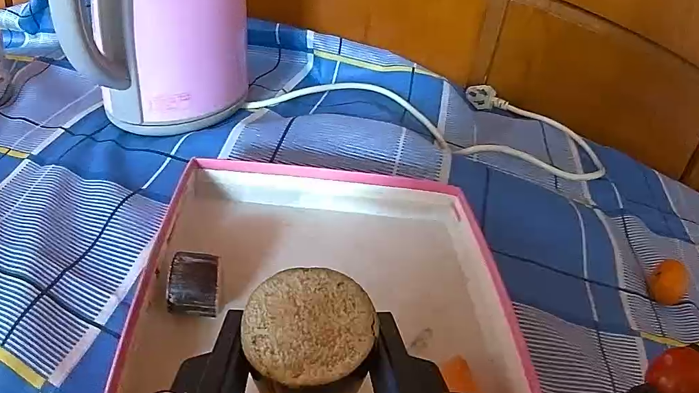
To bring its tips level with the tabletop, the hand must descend 0.077 meters.
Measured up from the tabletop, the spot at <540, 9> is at 0.153 meters.
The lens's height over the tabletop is 0.185 meters.
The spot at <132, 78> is 0.057 meters above the tabletop.
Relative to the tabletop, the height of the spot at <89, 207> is 0.000 meters.
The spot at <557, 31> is 0.135 meters above the tabletop.
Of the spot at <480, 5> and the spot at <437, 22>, the spot at <437, 22> is lower.
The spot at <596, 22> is 0.166 meters above the tabletop.
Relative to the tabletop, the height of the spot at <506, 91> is 0.036 meters.
